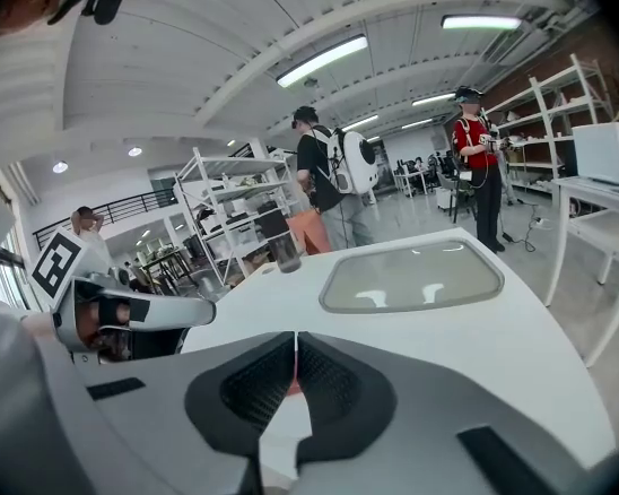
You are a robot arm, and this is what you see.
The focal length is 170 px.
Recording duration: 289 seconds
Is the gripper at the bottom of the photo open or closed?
Closed, or nearly so
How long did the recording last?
The recording lasted 289 seconds.
For my depth test, please say which of the surface at [413, 205] and the person at [322, 170] is the farther object. Reply in plain English.
The surface at [413, 205] is the more distant one.
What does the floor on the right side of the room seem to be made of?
Smooth, polished concrete or similar
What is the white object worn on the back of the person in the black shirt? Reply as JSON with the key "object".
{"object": "backpack"}
